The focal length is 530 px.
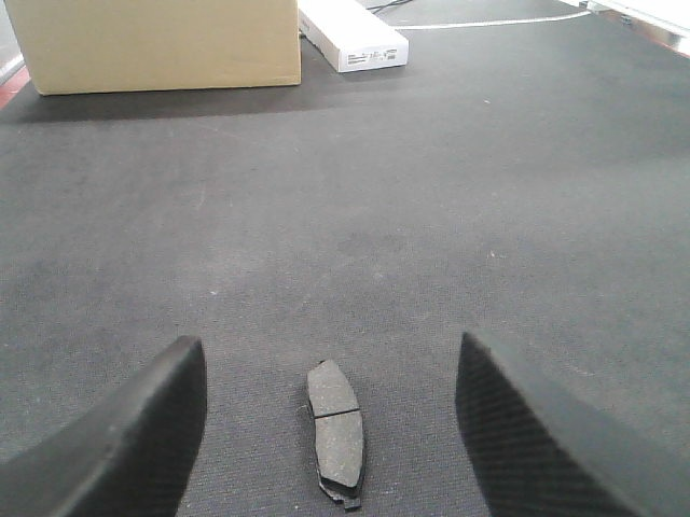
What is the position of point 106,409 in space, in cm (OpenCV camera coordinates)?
(-3.6, 2.8, 8.6)

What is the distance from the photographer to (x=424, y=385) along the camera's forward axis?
1.339 ft

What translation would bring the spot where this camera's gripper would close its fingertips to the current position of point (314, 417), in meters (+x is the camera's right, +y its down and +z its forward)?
(-0.013, 0.097, 0.252)

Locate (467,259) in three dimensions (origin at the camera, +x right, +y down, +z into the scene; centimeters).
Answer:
(13.4, 2.3, 53.4)

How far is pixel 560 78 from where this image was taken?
956mm

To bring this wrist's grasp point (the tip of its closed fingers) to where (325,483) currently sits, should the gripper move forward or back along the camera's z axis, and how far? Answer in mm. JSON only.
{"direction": "forward", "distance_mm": 220}

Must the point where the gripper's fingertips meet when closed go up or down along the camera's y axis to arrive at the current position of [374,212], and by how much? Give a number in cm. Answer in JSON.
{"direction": "up", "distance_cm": 5.6}

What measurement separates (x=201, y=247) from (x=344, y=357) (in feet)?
0.696

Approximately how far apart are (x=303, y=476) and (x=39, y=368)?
23.3 centimetres

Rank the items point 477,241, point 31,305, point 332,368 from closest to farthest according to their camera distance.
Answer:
point 332,368 < point 31,305 < point 477,241

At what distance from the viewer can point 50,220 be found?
23.89 inches

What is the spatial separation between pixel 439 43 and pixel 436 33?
0.234 feet

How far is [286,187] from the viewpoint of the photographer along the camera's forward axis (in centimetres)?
65.8

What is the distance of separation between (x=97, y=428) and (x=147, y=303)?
1.412 feet

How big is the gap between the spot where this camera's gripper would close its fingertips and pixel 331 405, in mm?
274

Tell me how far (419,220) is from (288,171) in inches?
7.69

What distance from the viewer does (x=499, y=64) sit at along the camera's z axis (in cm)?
103.2

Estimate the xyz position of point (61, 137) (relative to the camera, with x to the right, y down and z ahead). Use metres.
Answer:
(-0.399, -0.145, 0.790)

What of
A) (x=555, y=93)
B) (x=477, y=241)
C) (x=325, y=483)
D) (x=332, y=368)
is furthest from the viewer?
(x=555, y=93)

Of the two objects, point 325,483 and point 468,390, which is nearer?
point 468,390

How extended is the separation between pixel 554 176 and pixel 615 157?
0.349ft

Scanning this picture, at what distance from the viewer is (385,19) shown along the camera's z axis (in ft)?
4.318

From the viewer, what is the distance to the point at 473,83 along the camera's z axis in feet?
3.096

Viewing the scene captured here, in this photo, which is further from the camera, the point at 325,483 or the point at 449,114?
the point at 449,114

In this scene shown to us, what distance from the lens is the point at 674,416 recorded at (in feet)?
1.254

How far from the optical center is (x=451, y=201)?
2.044 ft

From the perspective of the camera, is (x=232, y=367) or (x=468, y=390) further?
(x=232, y=367)
